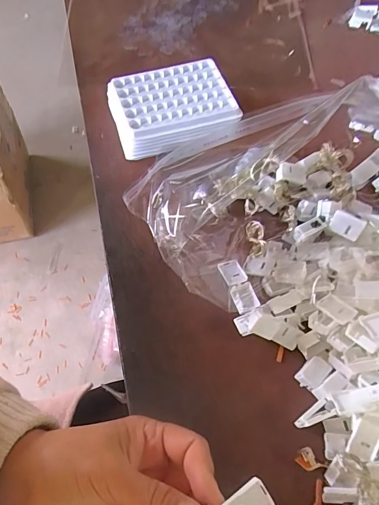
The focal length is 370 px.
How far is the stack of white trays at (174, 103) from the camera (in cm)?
42.1
